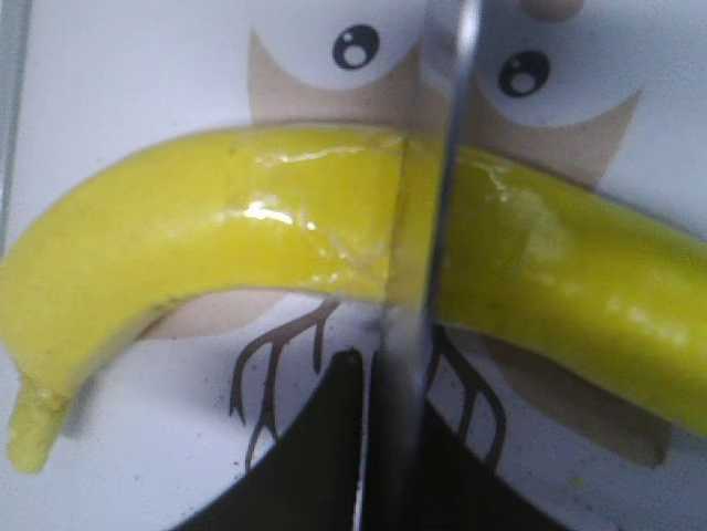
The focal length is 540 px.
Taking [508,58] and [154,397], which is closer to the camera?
[508,58]

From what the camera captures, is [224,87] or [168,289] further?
[224,87]

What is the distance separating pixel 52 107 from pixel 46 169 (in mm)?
15

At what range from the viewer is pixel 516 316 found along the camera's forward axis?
0.314 feet

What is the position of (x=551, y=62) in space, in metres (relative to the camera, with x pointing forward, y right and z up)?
(0.115, 0.041, 0.039)

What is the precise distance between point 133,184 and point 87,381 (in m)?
0.07

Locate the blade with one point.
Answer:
(438, 220)

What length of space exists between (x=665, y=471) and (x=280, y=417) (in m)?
0.09

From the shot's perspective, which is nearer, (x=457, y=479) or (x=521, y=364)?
(x=457, y=479)

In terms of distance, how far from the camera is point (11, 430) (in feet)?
0.43

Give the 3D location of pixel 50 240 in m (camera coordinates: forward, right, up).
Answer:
(0.105, -0.059, 0.002)

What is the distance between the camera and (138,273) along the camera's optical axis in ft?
0.34

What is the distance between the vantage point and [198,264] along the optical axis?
3.96 inches

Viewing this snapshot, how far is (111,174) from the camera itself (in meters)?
0.10

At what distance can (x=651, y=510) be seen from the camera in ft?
0.41

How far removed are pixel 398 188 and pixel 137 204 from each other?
0.157 feet

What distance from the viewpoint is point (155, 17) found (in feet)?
0.41

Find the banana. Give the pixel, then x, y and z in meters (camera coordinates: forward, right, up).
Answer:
(220, 233), at (0.097, -0.024, 0.003)

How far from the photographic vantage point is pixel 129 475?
14.4 centimetres
